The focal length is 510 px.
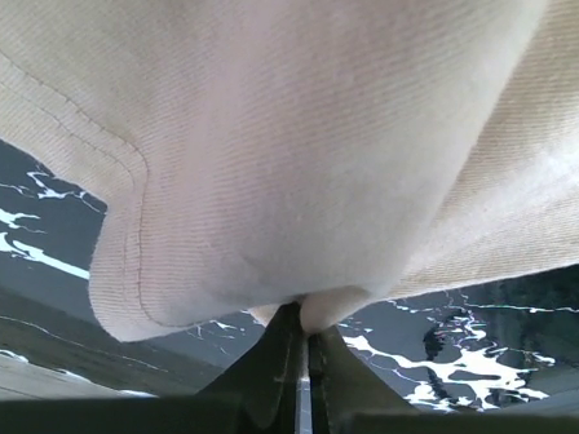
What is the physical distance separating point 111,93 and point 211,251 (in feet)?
0.114

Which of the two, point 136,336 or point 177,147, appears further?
point 136,336

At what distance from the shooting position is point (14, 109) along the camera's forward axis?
9.9 cm

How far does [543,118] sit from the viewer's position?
0.268ft

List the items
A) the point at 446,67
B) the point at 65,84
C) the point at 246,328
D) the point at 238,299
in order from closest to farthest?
1. the point at 446,67
2. the point at 65,84
3. the point at 238,299
4. the point at 246,328

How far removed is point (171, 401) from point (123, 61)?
6.7 centimetres

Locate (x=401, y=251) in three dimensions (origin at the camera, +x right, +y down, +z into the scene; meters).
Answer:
(0.025, 0.008, 0.110)

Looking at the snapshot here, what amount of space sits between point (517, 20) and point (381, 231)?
0.046m

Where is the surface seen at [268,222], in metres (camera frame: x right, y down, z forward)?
(-0.004, 0.001, 0.097)

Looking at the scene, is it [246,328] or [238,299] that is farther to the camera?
[246,328]

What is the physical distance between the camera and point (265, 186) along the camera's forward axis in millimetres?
91

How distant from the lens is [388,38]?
71mm

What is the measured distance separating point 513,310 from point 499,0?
9.1 centimetres

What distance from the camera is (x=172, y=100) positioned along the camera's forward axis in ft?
0.302

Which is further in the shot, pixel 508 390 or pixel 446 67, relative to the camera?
pixel 508 390

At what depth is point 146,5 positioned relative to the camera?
79mm

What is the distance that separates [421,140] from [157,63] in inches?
1.81

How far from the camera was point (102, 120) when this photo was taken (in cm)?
9.9

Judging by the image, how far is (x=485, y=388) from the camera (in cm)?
17.8

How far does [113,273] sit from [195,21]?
0.062 m

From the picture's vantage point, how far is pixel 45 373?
0.232 metres

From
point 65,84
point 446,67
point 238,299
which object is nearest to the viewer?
point 446,67

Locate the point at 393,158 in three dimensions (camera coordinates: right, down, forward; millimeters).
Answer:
(18, -10, 86)
